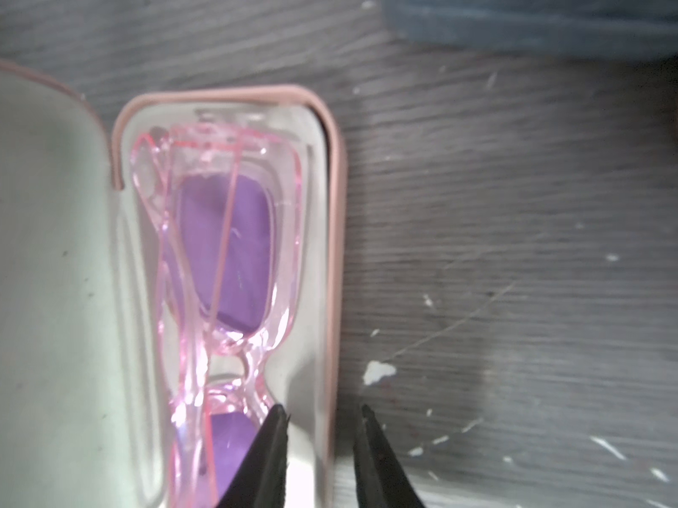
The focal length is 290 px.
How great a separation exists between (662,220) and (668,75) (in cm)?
2.9

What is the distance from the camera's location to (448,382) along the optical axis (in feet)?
0.284

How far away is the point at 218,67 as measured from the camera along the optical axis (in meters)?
0.082

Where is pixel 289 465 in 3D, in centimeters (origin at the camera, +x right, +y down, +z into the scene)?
(-1.8, 7.2, 10.3)

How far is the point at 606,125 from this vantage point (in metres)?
0.067

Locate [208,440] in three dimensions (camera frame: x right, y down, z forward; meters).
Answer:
(-0.047, 0.063, 0.101)

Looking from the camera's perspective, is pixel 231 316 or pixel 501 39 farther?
pixel 231 316

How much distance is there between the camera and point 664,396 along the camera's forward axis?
0.075m

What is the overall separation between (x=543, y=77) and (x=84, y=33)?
0.132 meters

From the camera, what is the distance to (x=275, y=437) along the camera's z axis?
77 mm

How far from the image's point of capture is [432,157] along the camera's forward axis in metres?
0.076

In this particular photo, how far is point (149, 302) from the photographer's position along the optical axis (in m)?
0.096

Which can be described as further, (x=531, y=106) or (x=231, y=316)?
(x=231, y=316)

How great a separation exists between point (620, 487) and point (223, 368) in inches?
4.73

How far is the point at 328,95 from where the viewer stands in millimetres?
78

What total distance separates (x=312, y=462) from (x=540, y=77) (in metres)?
0.126
